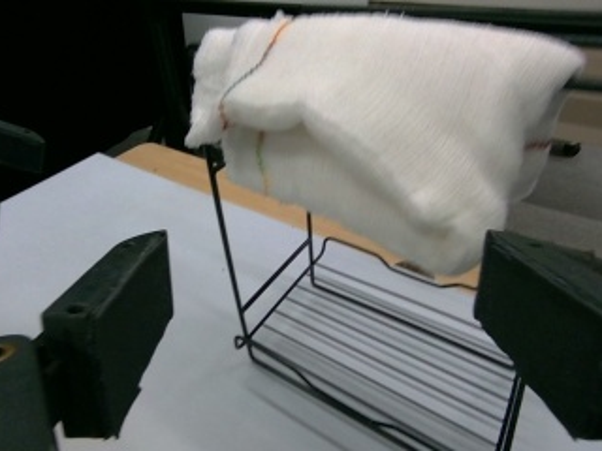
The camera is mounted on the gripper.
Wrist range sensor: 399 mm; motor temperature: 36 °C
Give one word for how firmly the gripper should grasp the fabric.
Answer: Gently
Depth reading at pixel (258, 31)? Don't use digits.
Answer: seventeen centimetres
Determine whether the towel at (388, 123) is positioned farther from the camera than pixel (341, 401). (yes/no)
Answer: no
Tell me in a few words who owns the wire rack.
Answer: Can't tell from the photo.
camera to pixel (234, 288) distance pls
Don't use digits.
Answer: thirty centimetres
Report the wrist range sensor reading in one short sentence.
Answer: The wrist range sensor reads 399 mm.
Could you estimate how far pixel (177, 70) is from the camera? Don't use digits.
Answer: one hundred fifty-three centimetres
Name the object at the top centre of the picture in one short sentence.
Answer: It is a white cloth with a few thin coloured lines.
